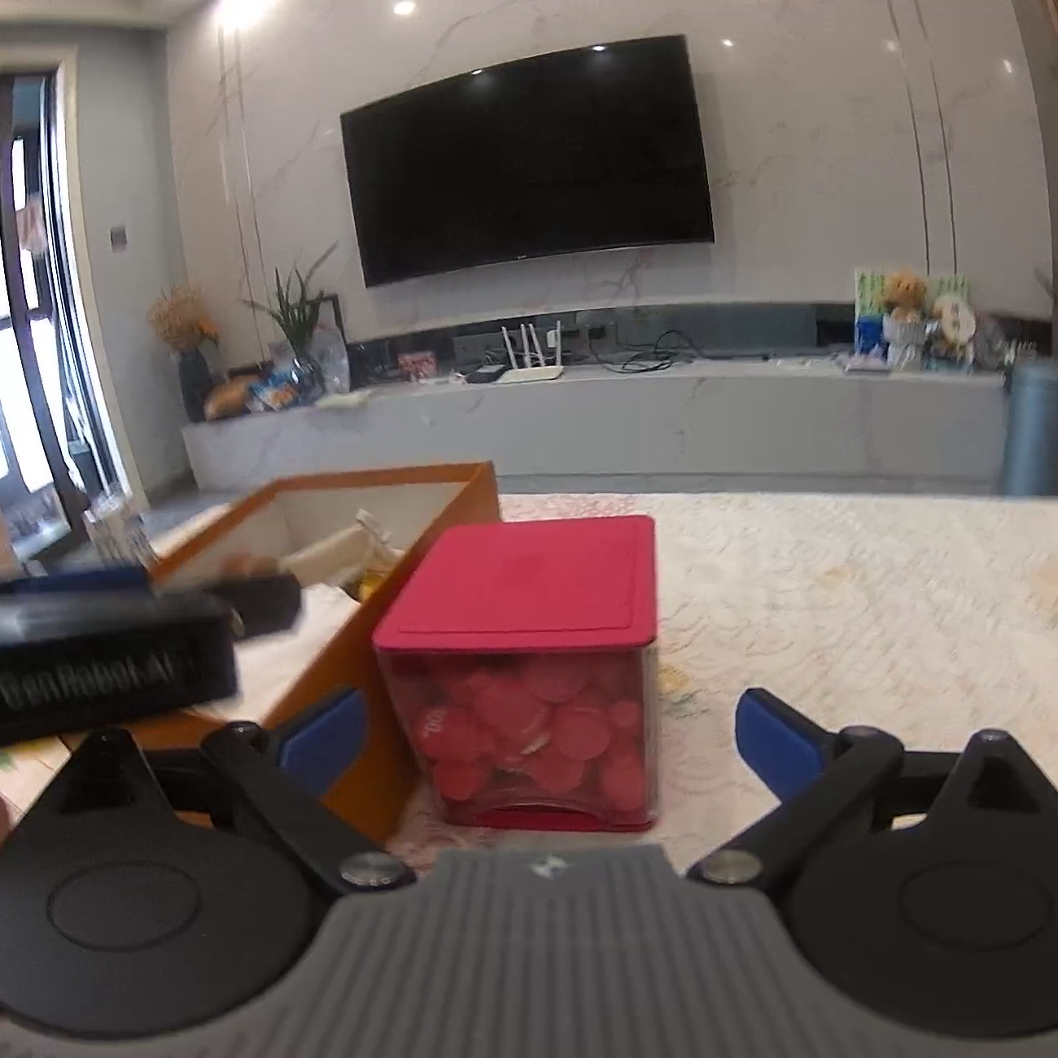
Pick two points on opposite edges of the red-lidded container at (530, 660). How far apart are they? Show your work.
Physical size ≈ 14.1 cm
Opposite edges: (515, 522), (516, 827)
Size in the image = sqrt((516 - 515)^2 + (827 - 522)^2) = 305 px
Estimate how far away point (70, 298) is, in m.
1.892
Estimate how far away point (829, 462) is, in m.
1.640
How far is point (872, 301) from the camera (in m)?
1.584
